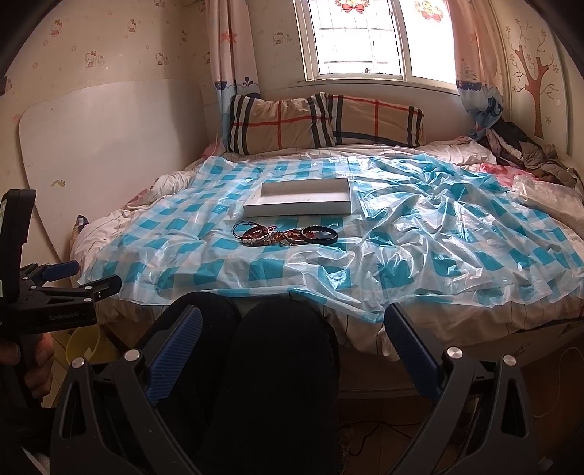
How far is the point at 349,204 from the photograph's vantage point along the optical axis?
542 mm

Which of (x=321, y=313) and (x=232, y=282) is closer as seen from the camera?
(x=321, y=313)

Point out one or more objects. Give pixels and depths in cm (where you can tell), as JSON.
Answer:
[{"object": "yellow tub", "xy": [86, 347]}, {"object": "empty shallow white box", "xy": [301, 200]}, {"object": "blue-checked plastic sheet", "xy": [438, 249], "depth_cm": 35.5}, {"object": "knees", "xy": [277, 365], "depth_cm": 22.6}, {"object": "white board", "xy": [102, 146]}]

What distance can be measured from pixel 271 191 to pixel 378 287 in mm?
522

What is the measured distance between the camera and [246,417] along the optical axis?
17.6cm

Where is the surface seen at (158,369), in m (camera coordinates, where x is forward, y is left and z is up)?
(0.062, 0.049, -0.045)

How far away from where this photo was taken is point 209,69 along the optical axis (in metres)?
1.148

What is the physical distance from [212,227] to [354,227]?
1.198 ft

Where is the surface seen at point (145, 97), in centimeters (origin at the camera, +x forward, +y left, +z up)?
(81.1, 79.4, 79.4)

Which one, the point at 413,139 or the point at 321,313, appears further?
the point at 413,139

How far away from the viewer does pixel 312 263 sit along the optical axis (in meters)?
0.388

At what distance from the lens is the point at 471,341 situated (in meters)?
0.246

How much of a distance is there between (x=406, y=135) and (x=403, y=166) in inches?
17.78

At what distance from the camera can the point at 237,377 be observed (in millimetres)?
220

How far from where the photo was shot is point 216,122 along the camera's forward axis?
1.378 metres

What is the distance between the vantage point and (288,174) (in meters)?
0.940

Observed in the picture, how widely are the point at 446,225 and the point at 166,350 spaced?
0.548m

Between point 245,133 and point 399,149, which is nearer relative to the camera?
point 399,149
